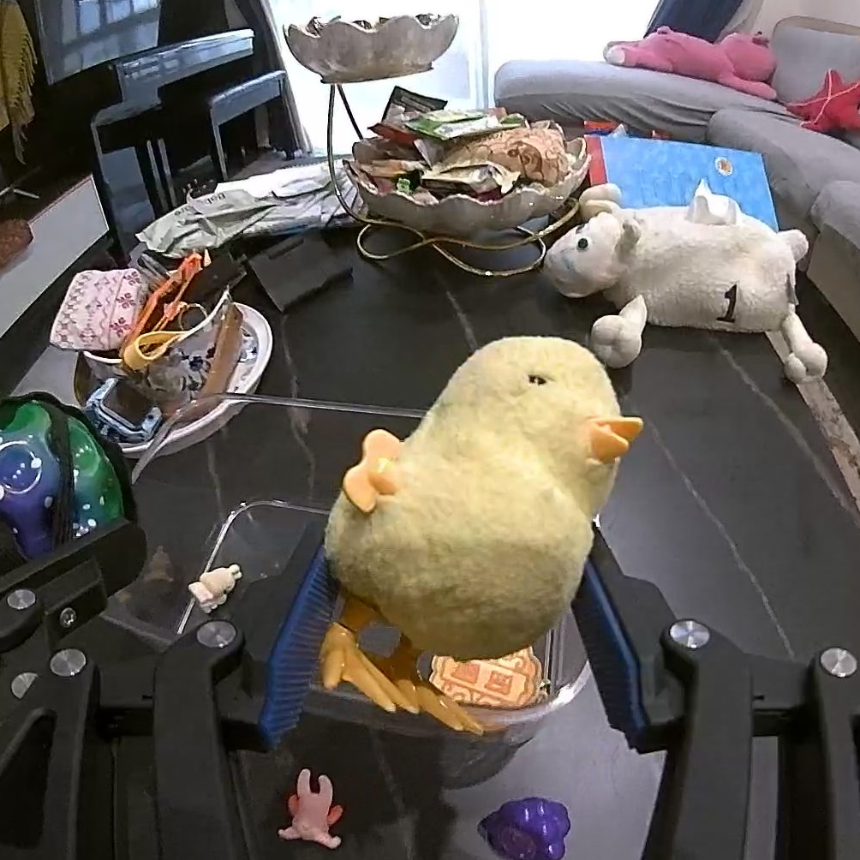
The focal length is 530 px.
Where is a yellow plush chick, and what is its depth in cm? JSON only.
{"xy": [477, 502], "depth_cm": 9.0}
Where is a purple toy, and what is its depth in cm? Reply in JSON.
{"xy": [526, 832], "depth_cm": 16.4}
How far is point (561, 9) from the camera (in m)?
2.020
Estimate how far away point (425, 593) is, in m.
0.087
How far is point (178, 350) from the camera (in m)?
0.371
